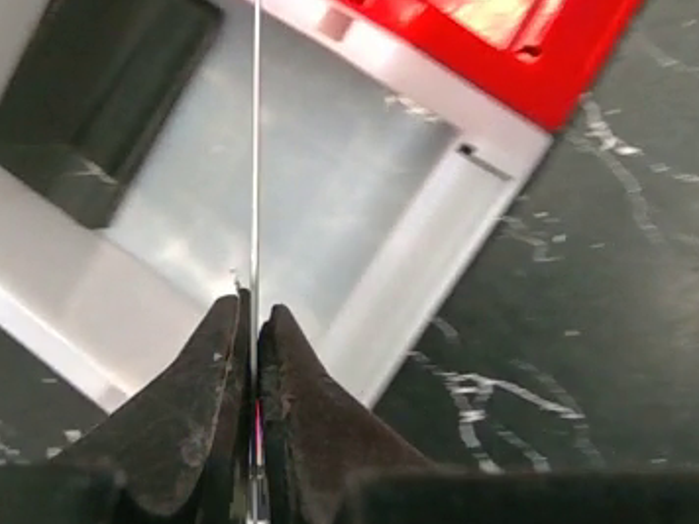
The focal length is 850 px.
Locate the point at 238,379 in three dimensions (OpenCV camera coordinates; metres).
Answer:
(-0.014, 0.015, 0.107)

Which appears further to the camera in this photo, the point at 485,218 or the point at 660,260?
the point at 660,260

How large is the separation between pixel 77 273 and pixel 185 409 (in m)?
0.20

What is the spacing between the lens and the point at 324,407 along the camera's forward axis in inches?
3.74

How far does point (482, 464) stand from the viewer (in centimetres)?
28.3

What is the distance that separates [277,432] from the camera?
9.0 centimetres

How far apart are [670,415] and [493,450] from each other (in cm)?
5.4

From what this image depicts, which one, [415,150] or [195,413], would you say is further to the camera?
[415,150]

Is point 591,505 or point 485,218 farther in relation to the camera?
point 485,218

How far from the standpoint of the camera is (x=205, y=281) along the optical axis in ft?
0.96

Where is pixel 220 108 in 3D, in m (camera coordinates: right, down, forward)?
(-0.044, -0.052, 0.284)

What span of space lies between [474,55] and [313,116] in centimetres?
8.1

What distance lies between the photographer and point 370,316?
242mm

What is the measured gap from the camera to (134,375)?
0.24 m

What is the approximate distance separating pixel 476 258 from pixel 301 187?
61 mm

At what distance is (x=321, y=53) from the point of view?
0.28 metres

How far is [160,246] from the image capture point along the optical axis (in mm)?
294

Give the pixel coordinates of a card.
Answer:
[256,126]
